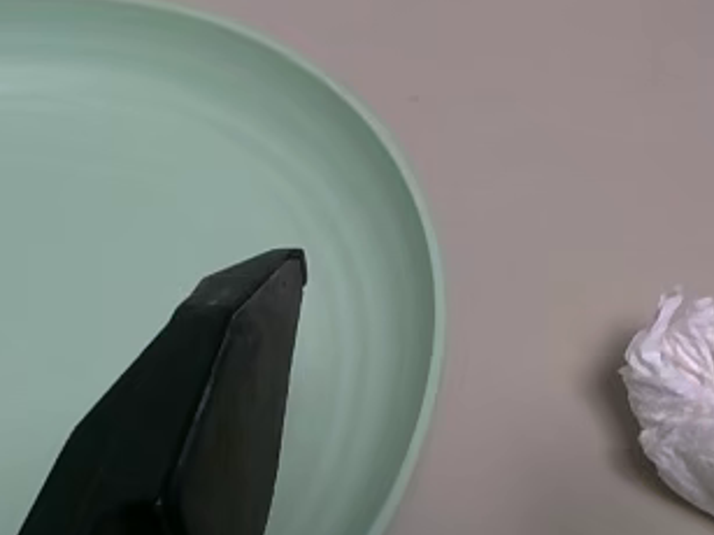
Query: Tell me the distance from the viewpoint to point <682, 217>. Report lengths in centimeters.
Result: Around 23.0 centimeters.
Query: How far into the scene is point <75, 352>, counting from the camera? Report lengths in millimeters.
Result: I'd estimate 190 millimeters.
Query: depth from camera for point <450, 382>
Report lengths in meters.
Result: The depth is 0.200 meters.
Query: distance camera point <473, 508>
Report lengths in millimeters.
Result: Roughly 183 millimeters from the viewpoint.
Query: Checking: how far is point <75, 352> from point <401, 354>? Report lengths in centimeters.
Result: About 6.4 centimeters, straight-line.
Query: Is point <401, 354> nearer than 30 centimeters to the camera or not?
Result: Yes.
